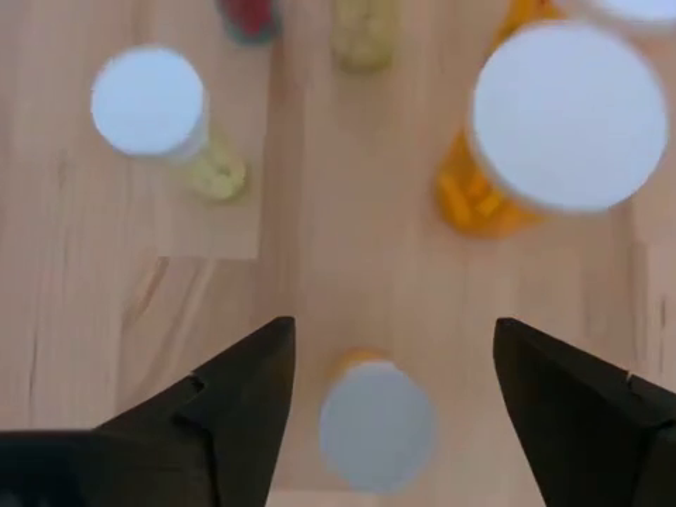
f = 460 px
If a robot mixed up left and right and fetched what it thought was the left one of the small orange bottle at x=378, y=426 and the wide capped bottle at x=569, y=114 in this image, which would it bring, the small orange bottle at x=378, y=426 or the wide capped bottle at x=569, y=114?
the wide capped bottle

If the small orange bottle at x=378, y=426 were packed so it is in the same image column as the wide capped bottle at x=569, y=114, would that mean pushing it right?
yes

Rejecting the object shown lower in the frame, which of the small orange bottle at x=378, y=426 or the wide capped bottle at x=569, y=114 would be chosen?
the wide capped bottle

